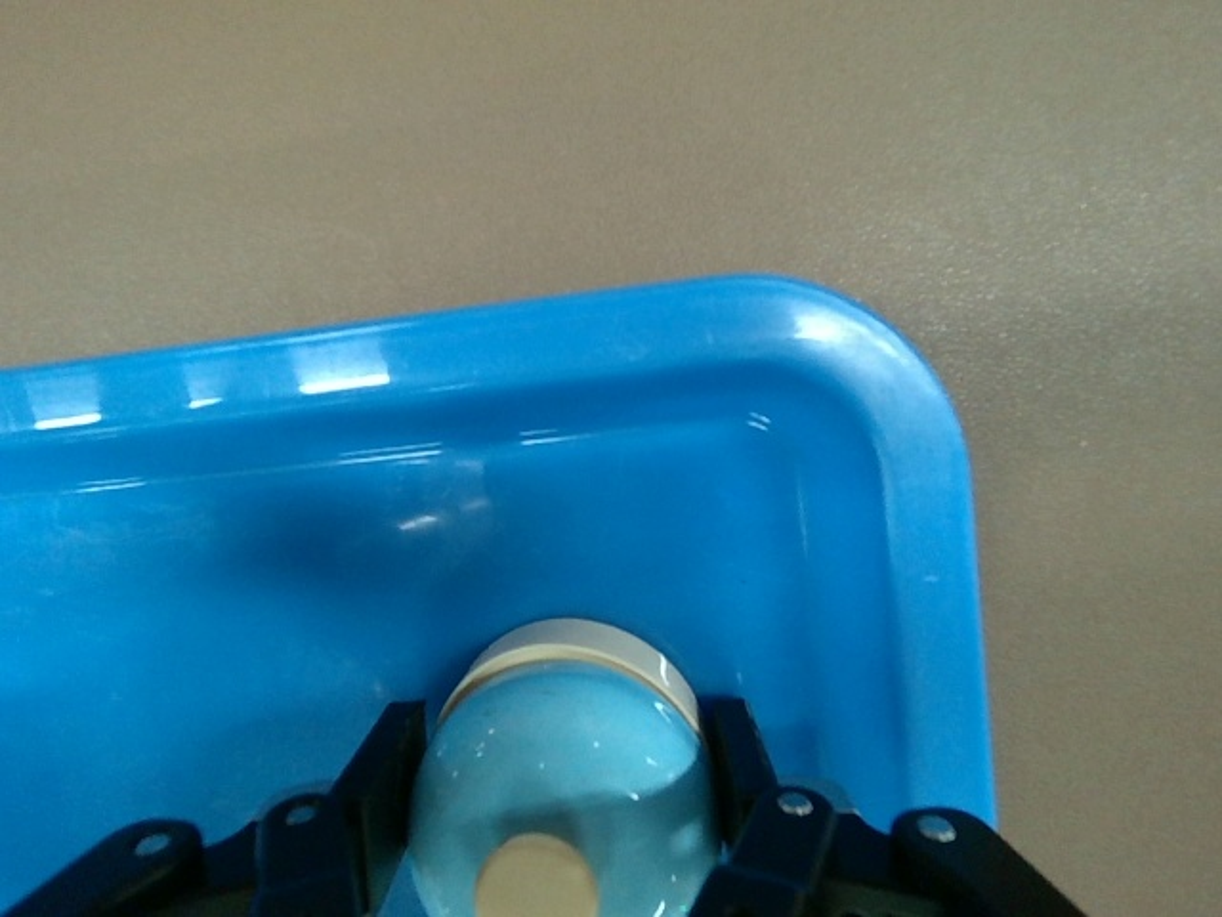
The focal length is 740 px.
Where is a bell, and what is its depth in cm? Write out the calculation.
Position in the image: (564, 772)
Edge pixels: (421, 767), (709, 767)
Size in pixels = 709 - 421 = 288 px
Actual size ≈ 5.1 cm
Distance from the camera = focal length · actual size / size in pixels = 740 · 5.1 / 288 = 13.1 cm
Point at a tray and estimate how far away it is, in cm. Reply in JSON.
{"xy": [917, 497], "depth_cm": 12.0}
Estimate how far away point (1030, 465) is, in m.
0.148
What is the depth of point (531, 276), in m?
0.155
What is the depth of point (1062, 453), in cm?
14.7
